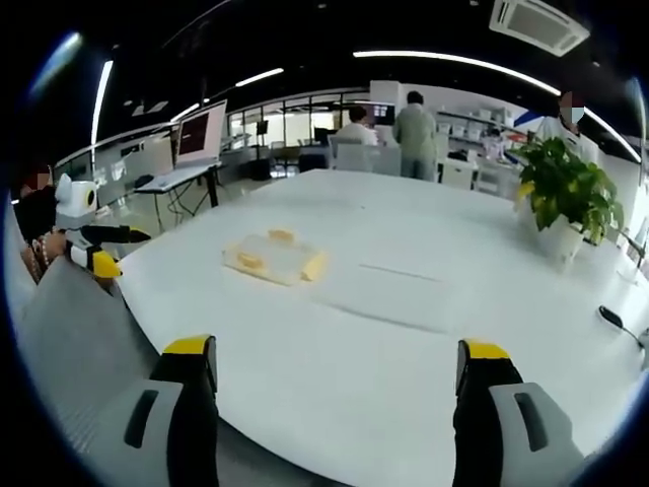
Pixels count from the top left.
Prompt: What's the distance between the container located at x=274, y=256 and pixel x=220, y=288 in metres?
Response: 0.12 m.

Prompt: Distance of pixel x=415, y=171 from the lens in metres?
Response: 2.35 m.

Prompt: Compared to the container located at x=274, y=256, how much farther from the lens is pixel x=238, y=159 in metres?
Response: 4.25 m.

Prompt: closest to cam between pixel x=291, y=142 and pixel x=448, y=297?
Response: Pixel x=448, y=297.

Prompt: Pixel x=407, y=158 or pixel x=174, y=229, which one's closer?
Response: Pixel x=174, y=229.

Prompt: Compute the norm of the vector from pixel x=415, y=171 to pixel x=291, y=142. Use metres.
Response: 4.02 m.

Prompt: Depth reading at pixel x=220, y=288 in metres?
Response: 0.31 m.

